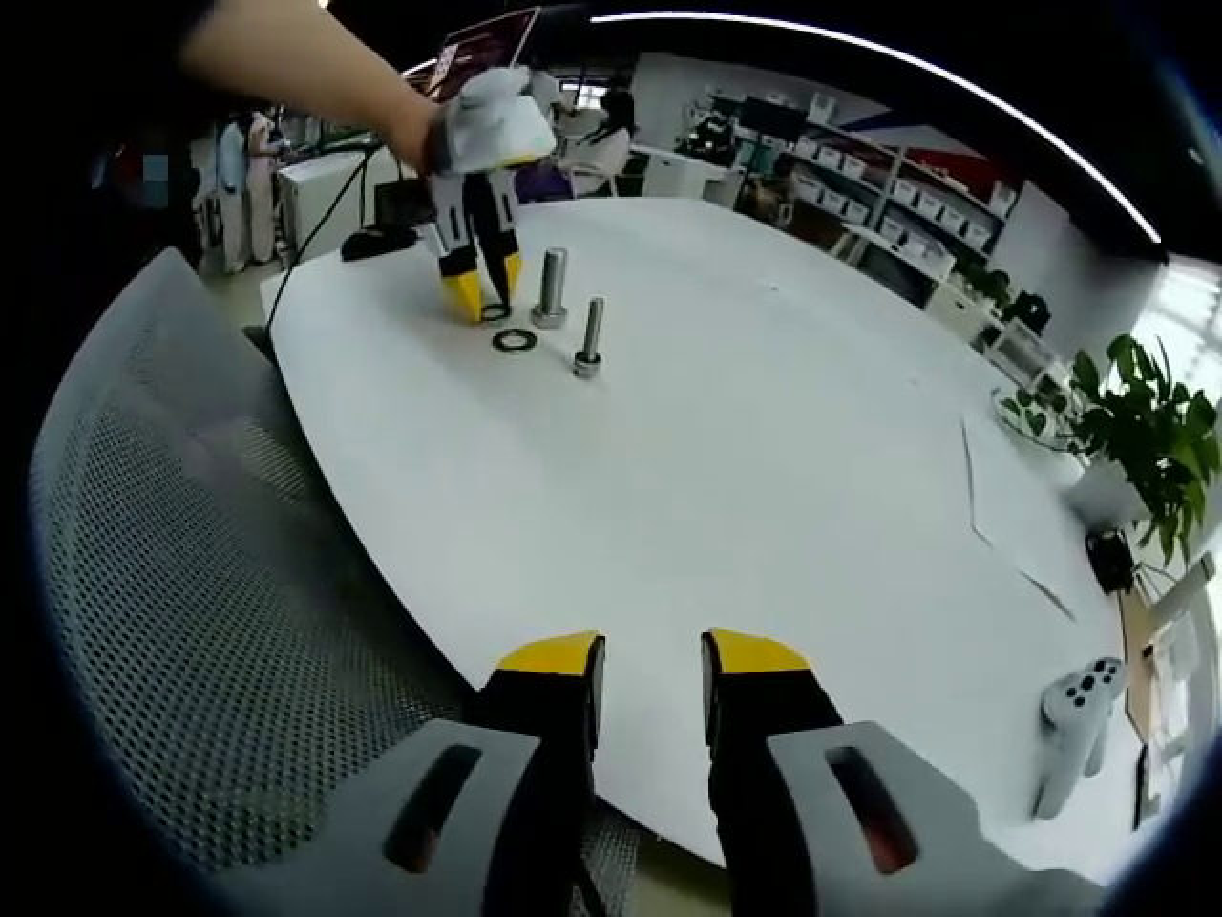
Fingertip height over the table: 0.054 m
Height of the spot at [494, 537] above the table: 0.000 m
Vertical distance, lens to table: 0.179 m
